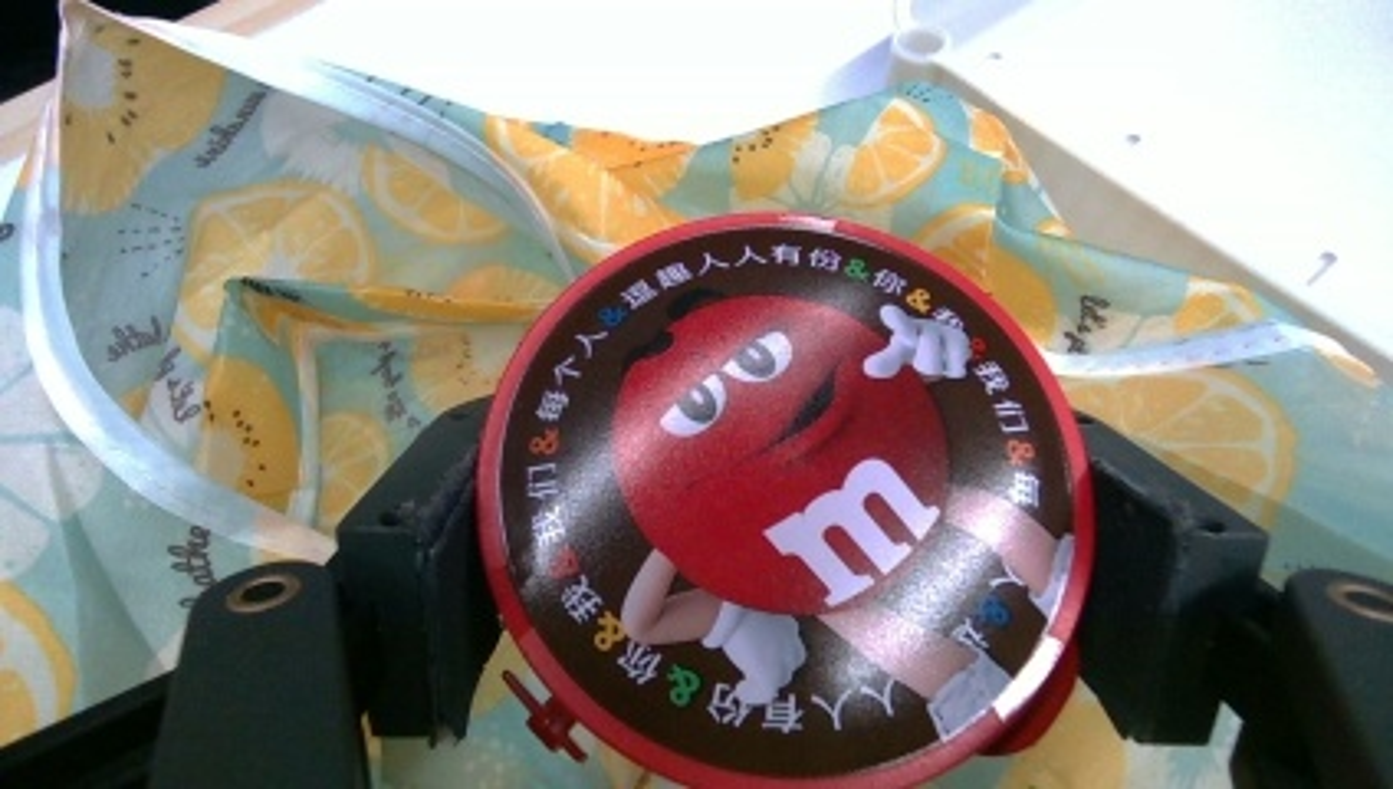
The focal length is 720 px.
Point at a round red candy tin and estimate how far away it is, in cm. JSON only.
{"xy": [786, 501], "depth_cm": 7.6}
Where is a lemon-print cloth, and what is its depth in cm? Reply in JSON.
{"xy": [307, 238], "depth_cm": 18.0}
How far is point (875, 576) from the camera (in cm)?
7.3
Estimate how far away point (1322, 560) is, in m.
0.115
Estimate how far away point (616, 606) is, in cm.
7.1
